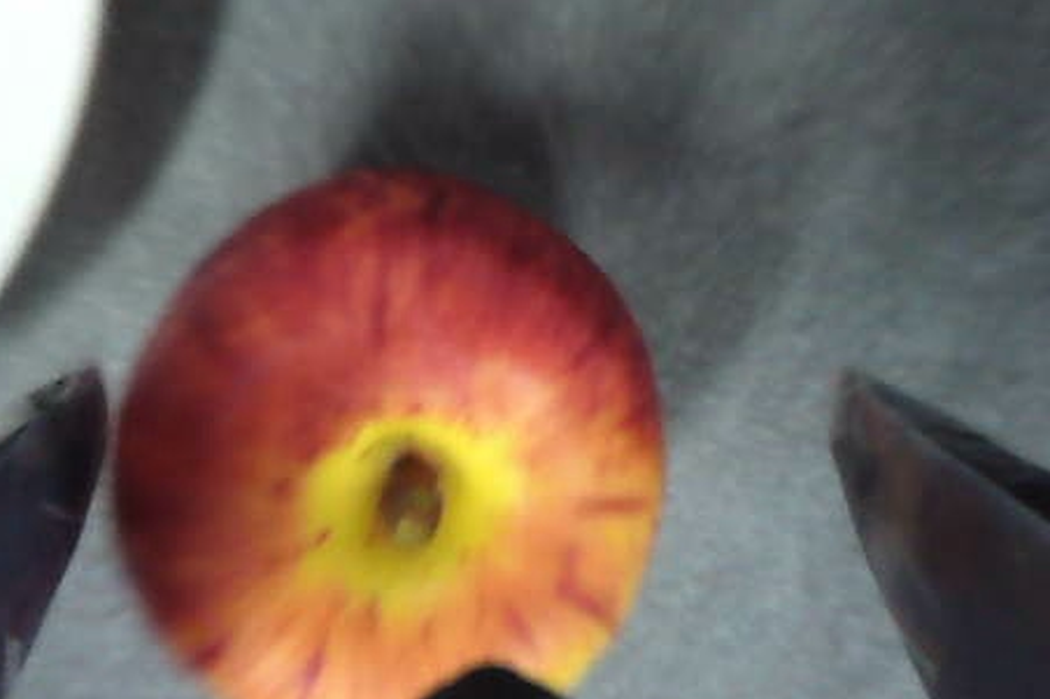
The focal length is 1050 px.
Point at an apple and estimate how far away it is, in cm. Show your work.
Position in the image: (392, 441)
Edge pixels: (126, 556), (646, 359)
Size in the image = √((646 − 126)² + (556 − 359)²) = 556 px
Actual size ≈ 6.3 cm
Depth = focal length × actual size / size in the image = 1050 × 6.3 / 556 = 11.9 cm
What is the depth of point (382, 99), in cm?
17.6
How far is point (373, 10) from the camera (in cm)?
17.4
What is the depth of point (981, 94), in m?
0.172
